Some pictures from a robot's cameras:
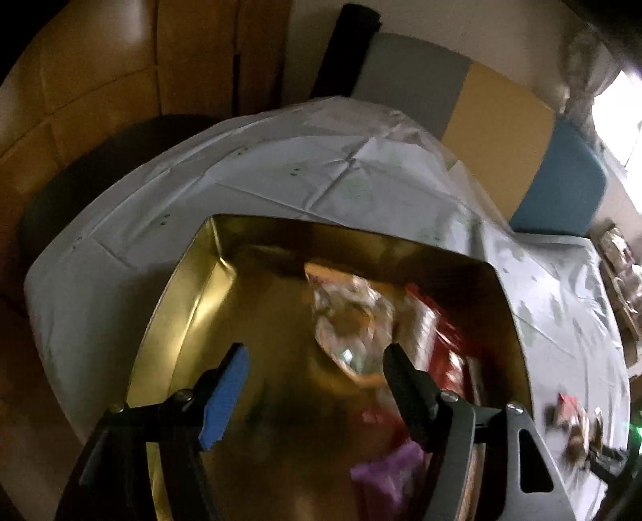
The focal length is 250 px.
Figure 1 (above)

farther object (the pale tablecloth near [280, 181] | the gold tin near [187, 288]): pale tablecloth
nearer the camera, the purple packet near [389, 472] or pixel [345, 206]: purple packet near [389, 472]
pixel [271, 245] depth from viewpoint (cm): 22
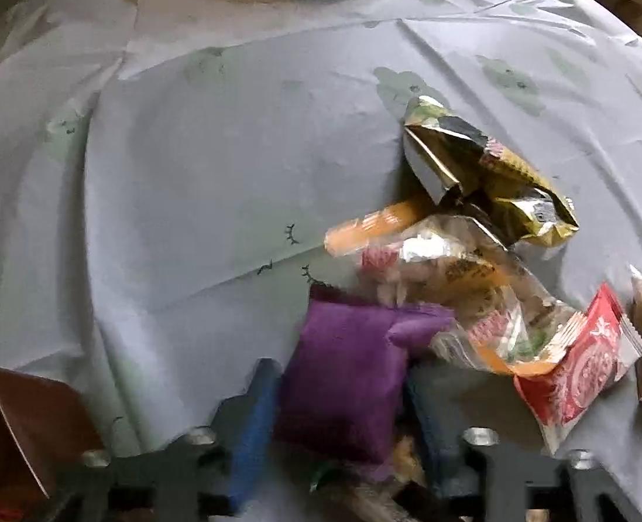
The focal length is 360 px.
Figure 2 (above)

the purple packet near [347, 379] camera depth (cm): 10
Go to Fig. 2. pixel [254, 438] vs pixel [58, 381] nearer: pixel [254, 438]
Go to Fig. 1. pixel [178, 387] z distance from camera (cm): 15
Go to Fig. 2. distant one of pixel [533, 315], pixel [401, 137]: pixel [401, 137]
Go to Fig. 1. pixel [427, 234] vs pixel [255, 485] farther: pixel [427, 234]
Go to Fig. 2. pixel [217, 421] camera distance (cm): 8
